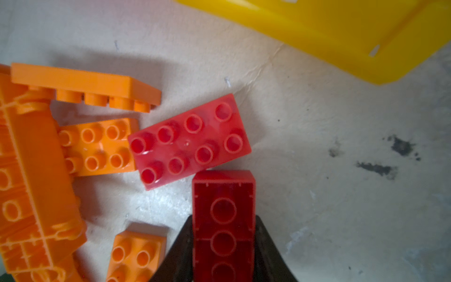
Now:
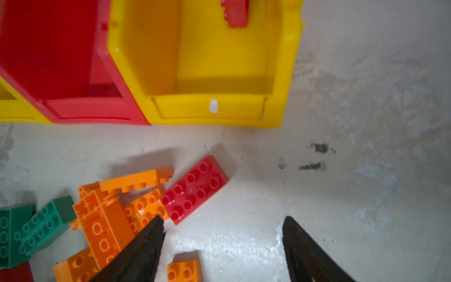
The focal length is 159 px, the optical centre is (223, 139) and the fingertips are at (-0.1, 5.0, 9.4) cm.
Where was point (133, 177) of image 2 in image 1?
[83, 78]
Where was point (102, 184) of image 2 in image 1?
[18, 69]
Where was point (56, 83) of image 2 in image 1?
out of view
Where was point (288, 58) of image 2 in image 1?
out of view
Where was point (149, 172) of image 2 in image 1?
[116, 78]
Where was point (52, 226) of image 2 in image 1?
out of view
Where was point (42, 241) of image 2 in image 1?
out of view
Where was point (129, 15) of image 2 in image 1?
out of view
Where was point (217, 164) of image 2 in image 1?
[239, 116]
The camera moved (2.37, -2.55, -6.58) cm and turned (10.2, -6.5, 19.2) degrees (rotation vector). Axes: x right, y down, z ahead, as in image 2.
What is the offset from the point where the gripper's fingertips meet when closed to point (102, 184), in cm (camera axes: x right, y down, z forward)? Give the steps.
Match in image 1: (18, 69)
Lens distortion: small
With the camera's turn undone = (18, 69) rotated by (-10.2, 6.5, -19.2) degrees = (58, 163)
Shift in x = 58 − 102 = -44 px
Pixels from centre = 58 − 223 = -165 px
Depth = (focal length × move right − pixels from centre × move ahead) ÷ shift = (159 × 2.37 − (-165) × (-6.58)) ÷ (-44) = (376.83 − 1085.7) ÷ (-44) = -708.87 ÷ (-44) = 16.1 cm
Right of the camera ≈ -12.2 cm
Down from the camera ≈ 4.3 cm
Offset = (right, down, depth) − fingertips = (-12.2, 4.3, 16.1) − (-0.1, 5.0, 9.4) = (-12.1, -0.7, 6.7) cm
Is that point where the fingertips would close? no
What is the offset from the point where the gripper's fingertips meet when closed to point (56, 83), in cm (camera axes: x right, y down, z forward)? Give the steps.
Match in image 1: out of view, so can't triangulate
Depth by eye ≈ 16.7 cm
Right of the camera ≈ -17.6 cm
Down from the camera ≈ -5.5 cm
Offset = (right, down, depth) − fingertips = (-17.6, -5.5, 16.7) − (-0.1, 5.0, 9.4) = (-17.5, -10.5, 7.3) cm
Is that point where the fingertips would close? no
